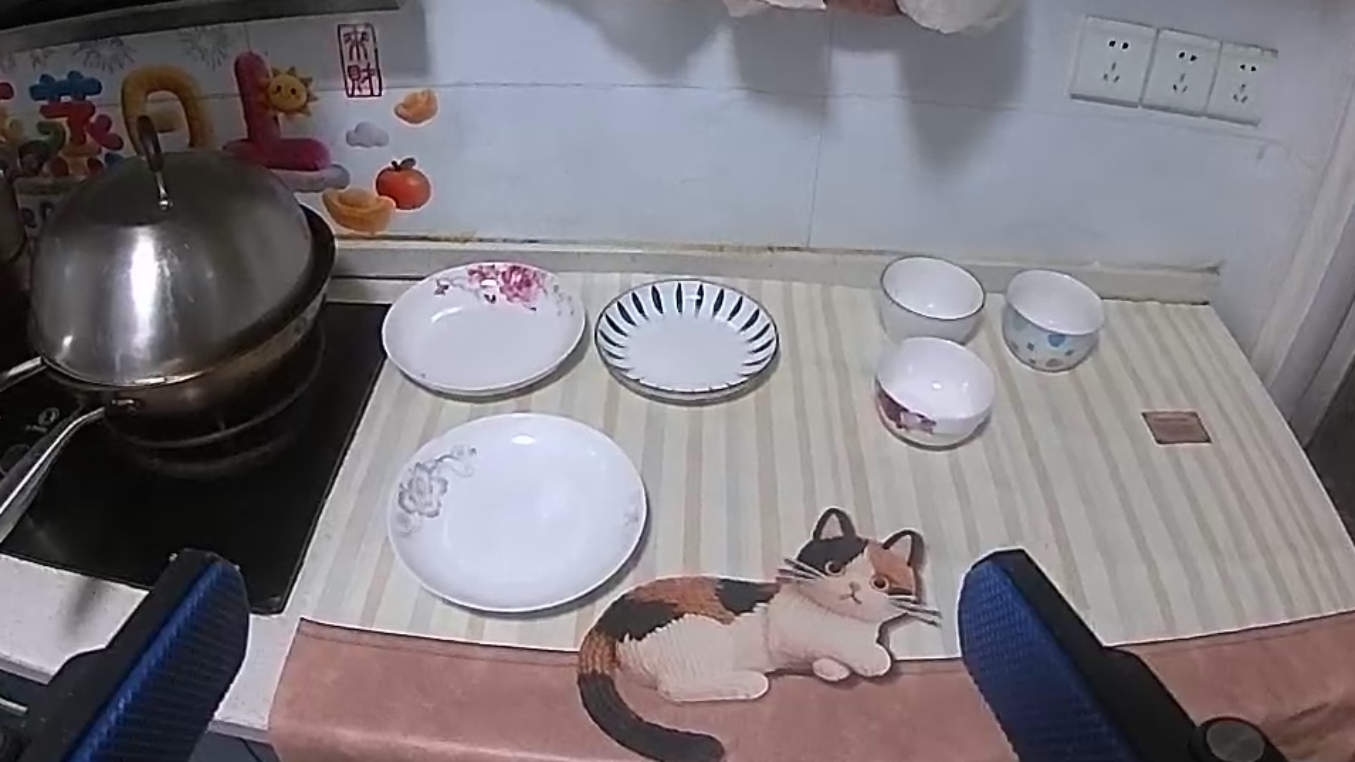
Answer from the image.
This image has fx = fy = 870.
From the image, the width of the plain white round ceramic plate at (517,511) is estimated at 209 millimeters.
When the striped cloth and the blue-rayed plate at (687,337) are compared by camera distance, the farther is the blue-rayed plate.
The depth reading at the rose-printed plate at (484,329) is 885 millimeters.
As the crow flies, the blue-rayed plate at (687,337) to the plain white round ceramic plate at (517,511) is 269 millimeters.
